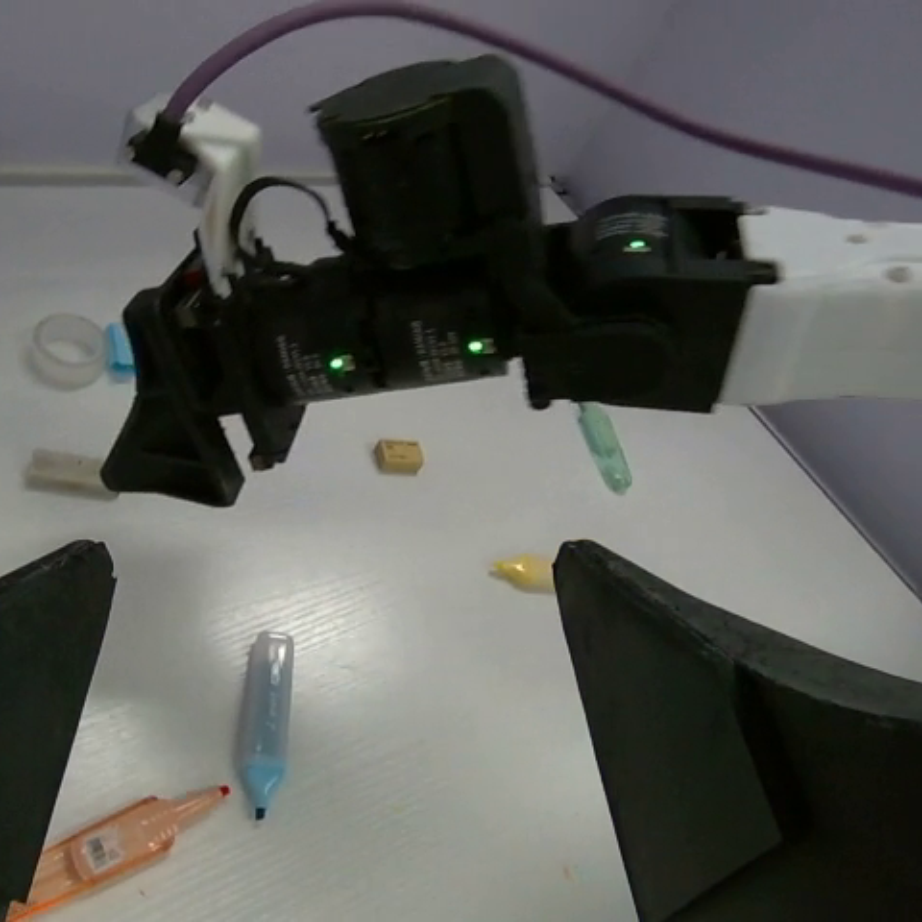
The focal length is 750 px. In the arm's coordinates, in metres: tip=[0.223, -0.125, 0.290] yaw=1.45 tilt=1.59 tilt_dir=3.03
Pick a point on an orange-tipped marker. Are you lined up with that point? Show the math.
Orange-tipped marker: at (135, 836)
Where the gripper would land if lowered vertically: (153, 869)
Error right in the image ≈ -0.011 m
Error up in the image ≈ 0.011 m
Image right, in the arm's axes = (cos(yaw), sin(yaw)) = (cos(1.45), sin(1.45)) = (0.121, 0.993)
Image up, in the arm's axes = (-sin(yaw), cos(yaw)) = (-0.993, 0.121)
Move = error right × image right + error up × image up = -0.011 × (0.121, 0.993) + 0.011 × (-0.993, 0.121) = (-0.012, -0.010) m
Goal = tip + move = (0.223, -0.125) + (-0.012, -0.010) = (0.211, -0.135) m
Distance to move = √((-0.012)² + (-0.010)²) = 0.016 m
Lined up (within 0.02 m)? 0.016 < 0.02, so yes
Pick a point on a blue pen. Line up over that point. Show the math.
Blue pen: at (271, 657)
Where the gripper would land if lowered vertically: (153, 869)
Error right in the image ≈ 0.047 m
Error up in the image ≈ 0.112 m
Image right, in the arm's axes = (cos(yaw), sin(yaw)) = (cos(1.45), sin(1.45)) = (0.121, 0.993)
Image up, in the arm's axes = (-sin(yaw), cos(yaw)) = (-0.993, 0.121)
Move = error right × image right + error up × image up = 0.047 × (0.121, 0.993) + 0.112 × (-0.993, 0.121) = (-0.106, 0.060) m
Goal = tip + move = (0.223, -0.125) + (-0.106, 0.060) = (0.117, -0.065) m
Distance to move = √((-0.106)² + 0.060²) = 0.122 m
Lined up before the move (within 0.02 m)? 0.122 ≥ 0.02, so no
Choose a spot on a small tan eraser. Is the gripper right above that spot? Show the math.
Small tan eraser: at (400, 456)
Where the gripper would land if lowered vertically: (153, 869)
Error right in the image ≈ 0.131 m
Error up in the image ≈ 0.285 m
Image right, in the arm's axes = (cos(yaw), sin(yaw)) = (cos(1.45), sin(1.45)) = (0.121, 0.993)
Image up, in the arm's axes = (-sin(yaw), cos(yaw)) = (-0.993, 0.121)
Move = error right × image right + error up × image up = 0.131 × (0.121, 0.993) + 0.285 × (-0.993, 0.121) = (-0.267, 0.165) m
Goal = tip + move = (0.223, -0.125) + (-0.267, 0.165) = (-0.044, 0.040) m
Distance to move = √((-0.267)² + 0.165²) = 0.314 m
Lined up (within 0.02 m)? 0.314 ≥ 0.02, so no
